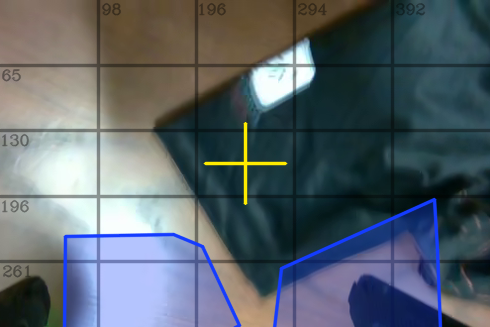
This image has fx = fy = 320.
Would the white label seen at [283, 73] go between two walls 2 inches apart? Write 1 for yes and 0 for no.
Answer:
1
